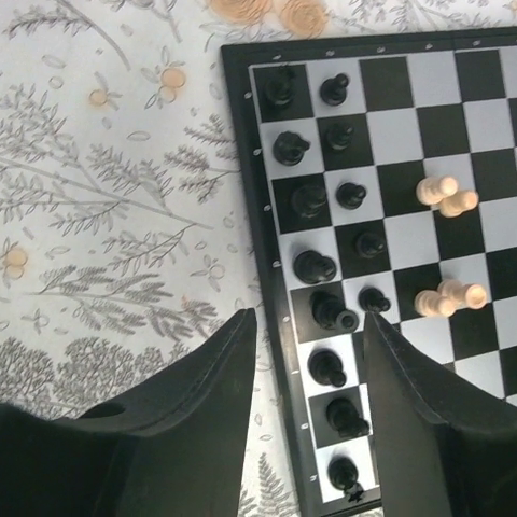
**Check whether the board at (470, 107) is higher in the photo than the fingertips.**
Yes.

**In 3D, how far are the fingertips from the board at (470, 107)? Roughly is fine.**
About 0.21 m straight-line.

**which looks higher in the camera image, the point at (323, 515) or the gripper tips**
The gripper tips are higher in the camera image.

